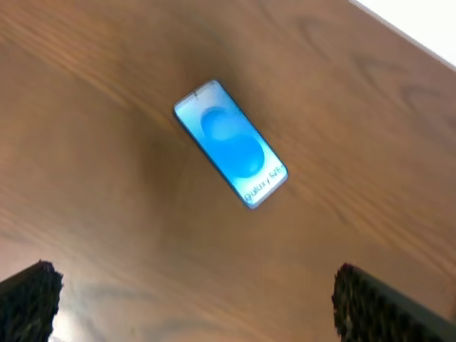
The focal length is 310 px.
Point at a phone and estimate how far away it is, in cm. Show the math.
Pixel: (236, 147)
Opposite edges: (192, 92), (271, 193)
Apparent size = sqrt((271 - 192)^2 + (193 - 92)^2) = 128 px
True size: about 16.3 cm
Distance from the camera = focal length * true size / apparent size = 310 * 16.3 / 128 = 39.5 cm
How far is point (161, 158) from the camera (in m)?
0.37
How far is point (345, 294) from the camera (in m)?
0.09
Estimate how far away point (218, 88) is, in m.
0.40
